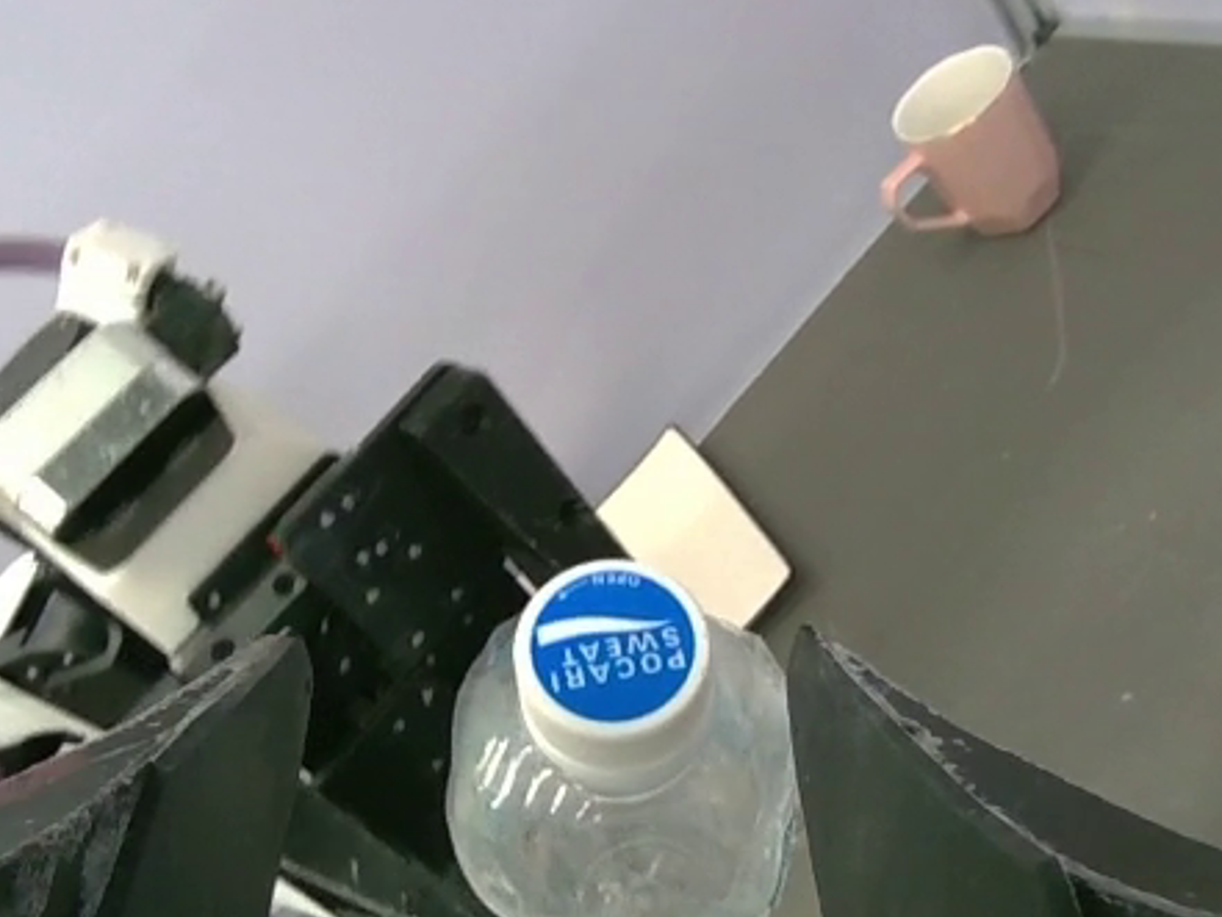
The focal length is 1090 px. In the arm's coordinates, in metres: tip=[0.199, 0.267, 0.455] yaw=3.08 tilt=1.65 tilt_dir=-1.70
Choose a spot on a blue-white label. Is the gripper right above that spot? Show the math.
Blue-white label: at (616, 635)
Spot straight below the gripper: (622, 713)
Offset right in the picture ≈ 0.002 m
Offset up in the picture ≈ 0.010 m
Picture right, in the arm's axes = (cos(yaw), sin(yaw)) = (cos(3.08), sin(3.08)) = (-0.998, 0.062)
Picture up, in the arm's axes = (-sin(yaw), cos(yaw)) = (-0.062, -0.998)
Move = offset right · picture right + offset up · picture up = 0.002 · (-0.998, 0.062) + 0.010 · (-0.062, -0.998) = (-0.003, -0.010) m
Target = tip + move = (0.199, 0.267) + (-0.003, -0.010) = (0.196, 0.257) m
Length of the move = √((-0.003)² + (-0.010)²) = 0.010 m
Lined up (within 0.02 m)? 0.010 < 0.02, so yes
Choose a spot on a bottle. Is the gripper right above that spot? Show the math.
Bottle: at (622, 790)
Spot straight below the gripper: (622, 713)
Offset right in the picture ≈ -0.012 m
Offset up in the picture ≈ -0.001 m
Picture right, in the arm's axes = (cos(yaw), sin(yaw)) = (cos(3.08), sin(3.08)) = (-0.998, 0.062)
Picture up, in the arm's axes = (-sin(yaw), cos(yaw)) = (-0.062, -0.998)
Move = offset right · picture right + offset up · picture up = -0.012 · (-0.998, 0.062) + (-0.001) · (-0.062, -0.998) = (0.012, 0.000) m
Target = tip + move = (0.199, 0.267) + (0.012, 0.000) = (0.211, 0.267) m
Length of the move = √(0.012² + 0.000²) = 0.012 m
Lined up (within 0.02 m)? 0.012 < 0.02, so yes
